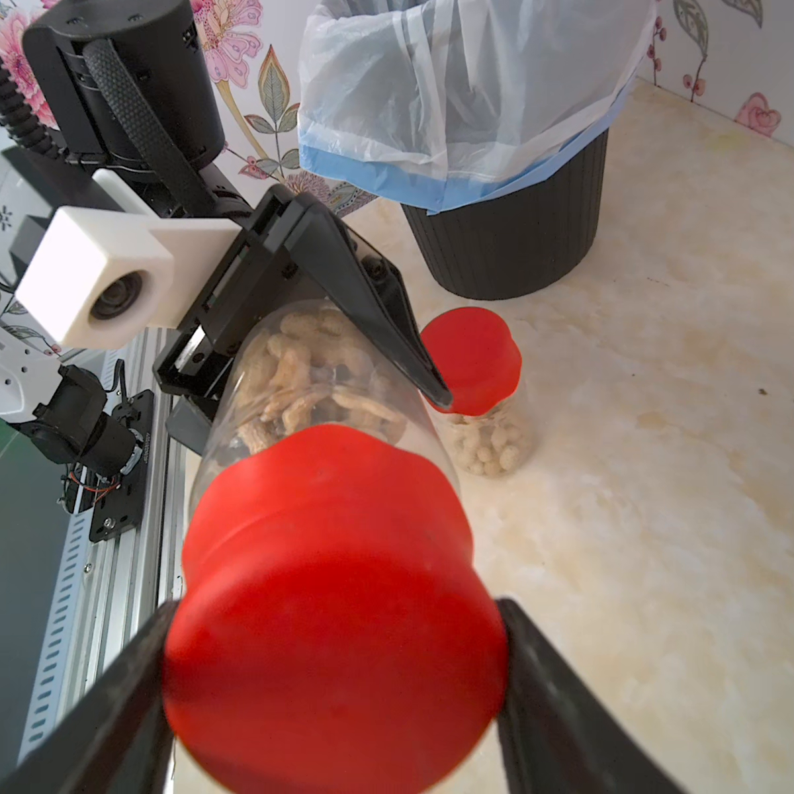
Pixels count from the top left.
[request] Would a small leftward step of the gripper, as seen by the wrist camera, shrink its side-to-side gap to the jar at pixel 505,431?
[reply] no
[request] If the gripper's lateral error is its position minus the red lid at pixel 470,343's, with rightward positive in the camera view, is that error positive or negative?
[reply] negative
